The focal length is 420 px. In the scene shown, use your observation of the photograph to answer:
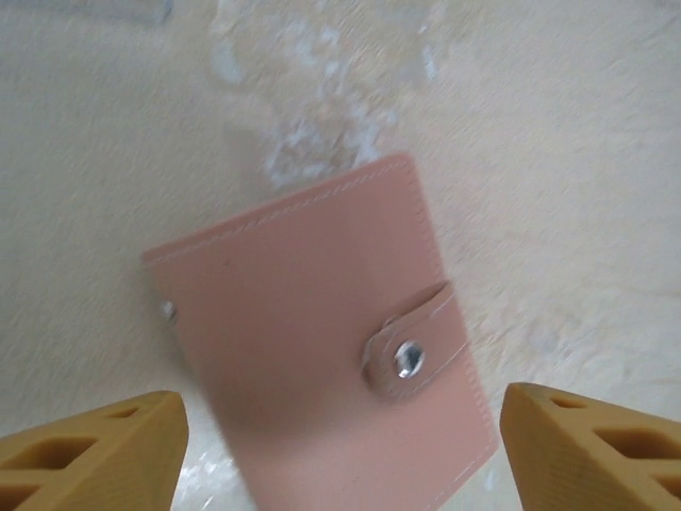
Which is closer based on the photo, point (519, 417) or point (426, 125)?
point (519, 417)

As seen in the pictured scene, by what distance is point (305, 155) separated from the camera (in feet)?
0.425

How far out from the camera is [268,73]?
12.4 centimetres

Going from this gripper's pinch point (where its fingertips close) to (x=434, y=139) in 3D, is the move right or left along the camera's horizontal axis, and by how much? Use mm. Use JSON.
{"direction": "right", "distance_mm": 34}

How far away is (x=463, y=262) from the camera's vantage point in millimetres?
155

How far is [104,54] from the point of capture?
107 millimetres

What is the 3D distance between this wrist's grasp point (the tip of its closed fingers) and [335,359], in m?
0.020

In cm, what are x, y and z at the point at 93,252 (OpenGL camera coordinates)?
(-6.4, 0.0, -10.8)

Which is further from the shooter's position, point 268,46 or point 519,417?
point 268,46

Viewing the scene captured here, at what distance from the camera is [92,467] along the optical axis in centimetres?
6.2

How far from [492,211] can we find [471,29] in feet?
0.222

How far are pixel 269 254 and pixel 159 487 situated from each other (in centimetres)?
5.4

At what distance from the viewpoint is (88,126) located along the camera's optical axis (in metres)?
0.107

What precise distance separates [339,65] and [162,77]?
0.054 m

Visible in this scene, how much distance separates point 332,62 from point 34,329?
0.113 metres

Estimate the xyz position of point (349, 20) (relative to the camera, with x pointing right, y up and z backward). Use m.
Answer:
(0.004, 0.075, -0.133)

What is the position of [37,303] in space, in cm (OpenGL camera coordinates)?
(-7.6, -1.3, -10.4)

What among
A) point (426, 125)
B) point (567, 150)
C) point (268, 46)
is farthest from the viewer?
point (567, 150)

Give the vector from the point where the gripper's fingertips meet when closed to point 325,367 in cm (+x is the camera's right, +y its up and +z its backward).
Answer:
(-0.4, 0.3, -1.8)

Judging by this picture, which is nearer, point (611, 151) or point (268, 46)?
point (268, 46)

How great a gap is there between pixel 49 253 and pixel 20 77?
4.4 cm

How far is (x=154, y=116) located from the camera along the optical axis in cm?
11.3

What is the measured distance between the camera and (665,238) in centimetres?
20.1

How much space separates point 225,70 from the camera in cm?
11.9

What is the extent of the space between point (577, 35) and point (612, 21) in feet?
0.079

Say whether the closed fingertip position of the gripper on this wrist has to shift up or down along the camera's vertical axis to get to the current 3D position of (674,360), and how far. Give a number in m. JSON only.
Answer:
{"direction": "down", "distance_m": 0.020}

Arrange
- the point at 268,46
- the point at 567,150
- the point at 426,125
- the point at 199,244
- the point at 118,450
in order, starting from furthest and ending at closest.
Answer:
the point at 567,150
the point at 426,125
the point at 268,46
the point at 199,244
the point at 118,450
